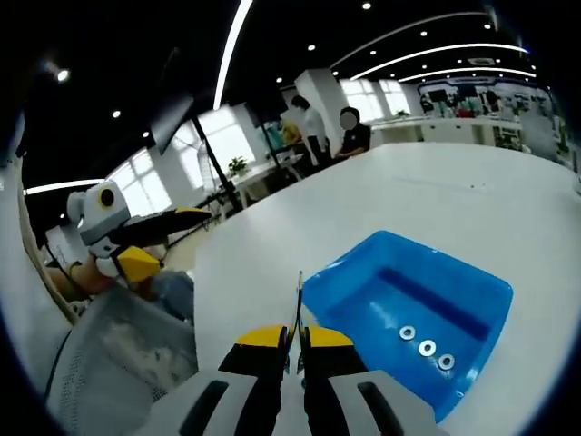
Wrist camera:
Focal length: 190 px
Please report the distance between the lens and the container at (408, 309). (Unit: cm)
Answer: Around 15.6 cm.
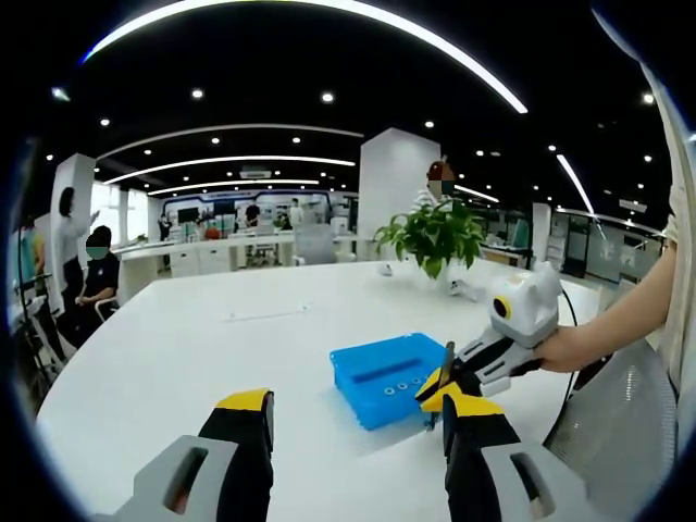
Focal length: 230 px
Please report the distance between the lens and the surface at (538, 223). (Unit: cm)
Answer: Around 452.6 cm.
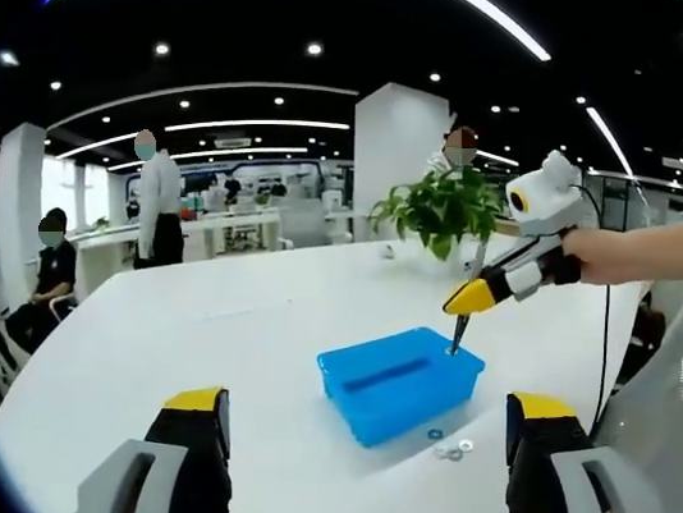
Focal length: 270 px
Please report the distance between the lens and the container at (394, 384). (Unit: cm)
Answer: Around 31.5 cm.
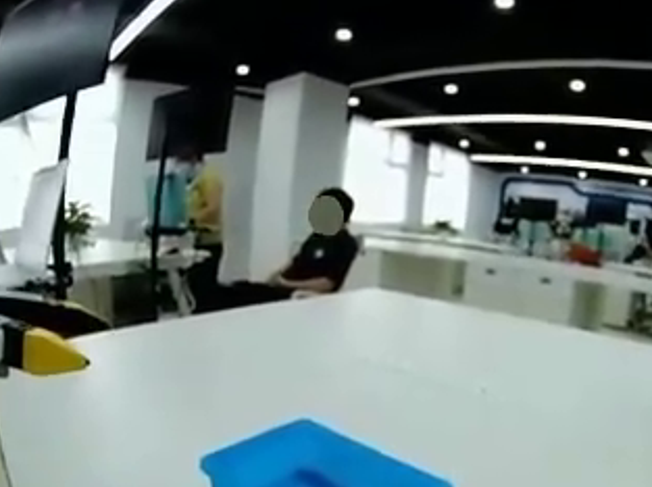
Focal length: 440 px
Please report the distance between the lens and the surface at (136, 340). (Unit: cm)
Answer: Around 79.0 cm.
